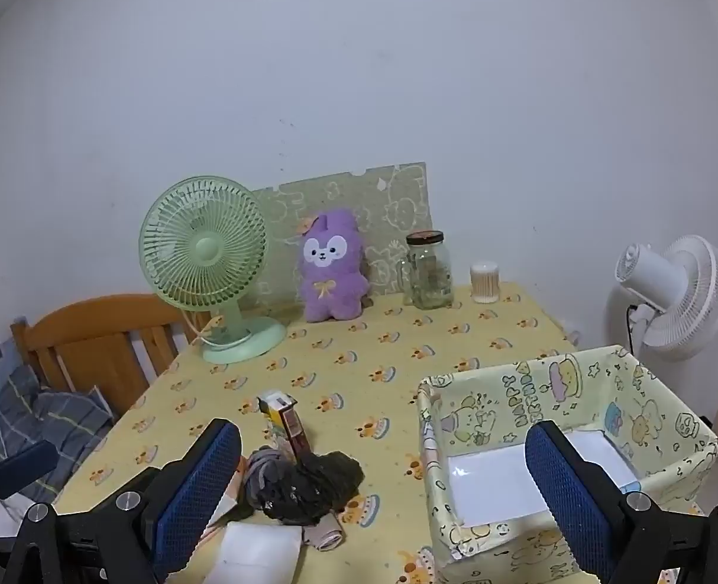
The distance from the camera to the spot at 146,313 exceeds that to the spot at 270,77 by 16.1 cm.
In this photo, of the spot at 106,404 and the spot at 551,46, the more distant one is the spot at 106,404.
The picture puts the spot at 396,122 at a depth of 69.5 cm.
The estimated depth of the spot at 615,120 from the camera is 62.4 cm.
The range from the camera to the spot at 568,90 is 62.3 cm.
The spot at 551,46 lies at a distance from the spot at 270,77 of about 62.3 cm.
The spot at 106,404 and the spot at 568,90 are 149.6 cm apart.
